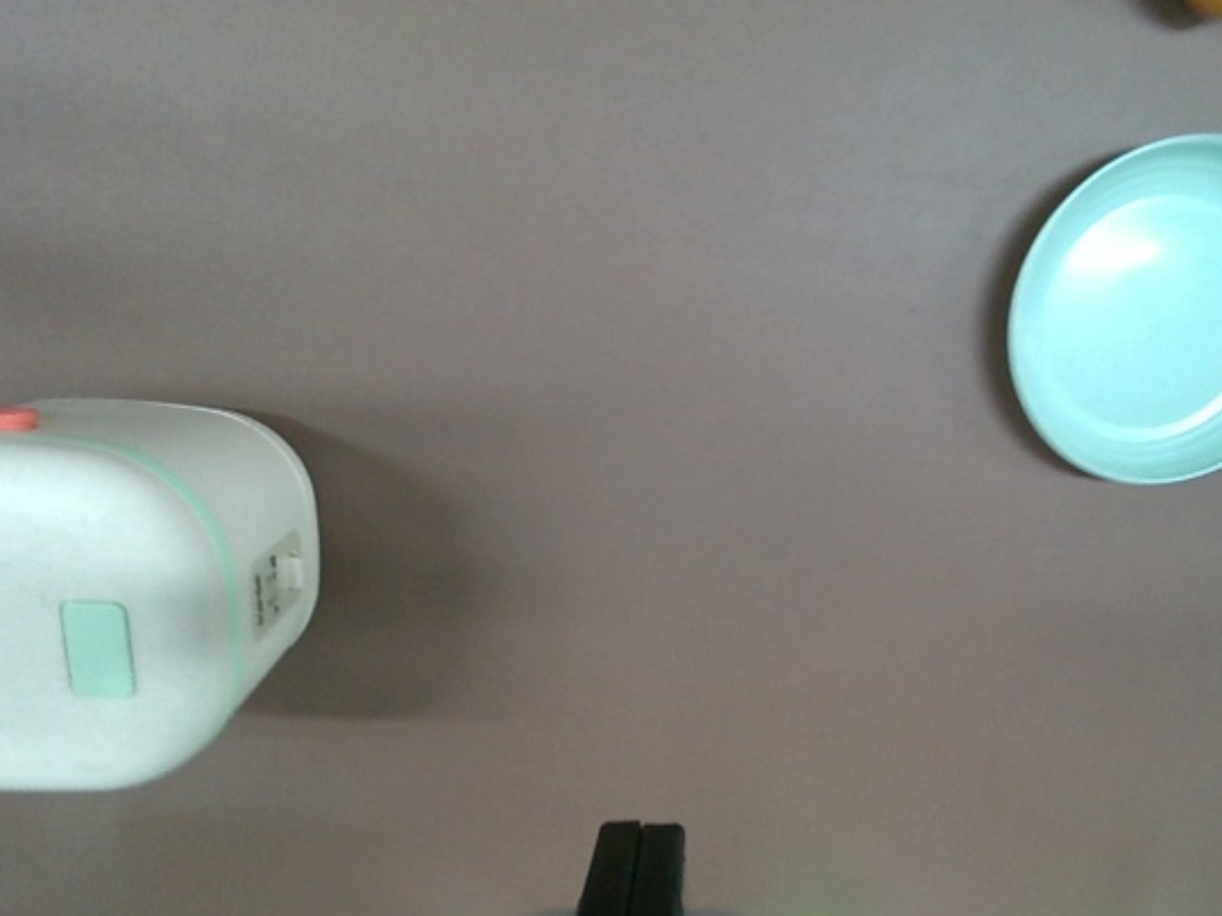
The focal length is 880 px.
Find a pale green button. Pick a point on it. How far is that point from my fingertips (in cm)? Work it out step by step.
Where the fingertips would meet: pixel (649, 846), depth ≈ 15.5 cm
Pale green button: pixel (96, 624), depth ≈ 36.4 cm
Forward = object depth − fingertip depth = 36.4 − 15.5 = 20.9 cm
Right of the fingertips ≈ -24.6 cm
Down from the fingertips ≈ -2.0 cm
Straight-line distance = √(forward² + right² + down²) = √(20.9² + (-24.6)² + (-2.0)²) = 32.3 cm
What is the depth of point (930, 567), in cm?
57.1
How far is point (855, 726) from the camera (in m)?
0.603
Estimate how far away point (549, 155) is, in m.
0.484
